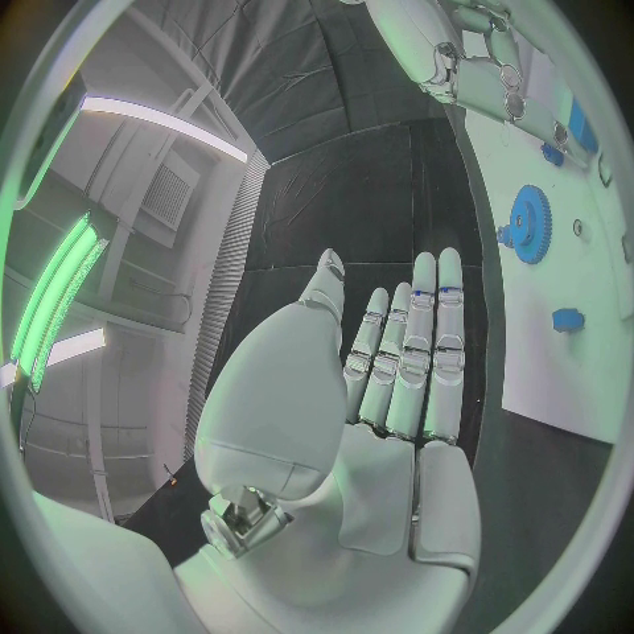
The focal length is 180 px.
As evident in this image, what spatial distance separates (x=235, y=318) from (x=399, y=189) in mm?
1079

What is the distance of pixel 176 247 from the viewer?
4.955ft

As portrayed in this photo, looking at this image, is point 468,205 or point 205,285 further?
point 205,285

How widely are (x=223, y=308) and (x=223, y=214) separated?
0.934 m

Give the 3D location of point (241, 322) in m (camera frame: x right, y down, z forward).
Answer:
(-0.474, 0.020, 1.026)

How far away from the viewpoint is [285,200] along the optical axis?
1.010 metres

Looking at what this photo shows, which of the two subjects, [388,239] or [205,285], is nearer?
[388,239]

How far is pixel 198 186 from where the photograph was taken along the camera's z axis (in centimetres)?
161.7

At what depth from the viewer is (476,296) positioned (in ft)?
1.627

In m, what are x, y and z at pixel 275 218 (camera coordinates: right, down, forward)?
(-0.272, -0.501, 1.028)

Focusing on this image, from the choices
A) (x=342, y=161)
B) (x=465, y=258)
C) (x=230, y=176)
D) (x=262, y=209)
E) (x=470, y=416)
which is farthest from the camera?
(x=230, y=176)

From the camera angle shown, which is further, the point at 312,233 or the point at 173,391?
the point at 173,391

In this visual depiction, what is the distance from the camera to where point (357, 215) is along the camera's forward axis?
2.528ft

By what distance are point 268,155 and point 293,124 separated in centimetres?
30.8

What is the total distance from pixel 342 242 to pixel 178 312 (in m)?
1.684

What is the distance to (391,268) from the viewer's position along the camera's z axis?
26.20 inches

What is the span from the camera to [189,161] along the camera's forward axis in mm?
1419

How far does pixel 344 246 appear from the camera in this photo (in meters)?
0.781

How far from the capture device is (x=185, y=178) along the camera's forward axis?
144.0 centimetres

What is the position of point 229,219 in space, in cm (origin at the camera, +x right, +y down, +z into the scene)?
(-87.6, -77.4, 151.5)

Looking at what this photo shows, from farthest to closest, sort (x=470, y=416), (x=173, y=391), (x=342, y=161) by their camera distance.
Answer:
(x=173, y=391) > (x=342, y=161) > (x=470, y=416)

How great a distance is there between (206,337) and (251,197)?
1051 mm

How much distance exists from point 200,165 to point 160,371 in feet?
6.244
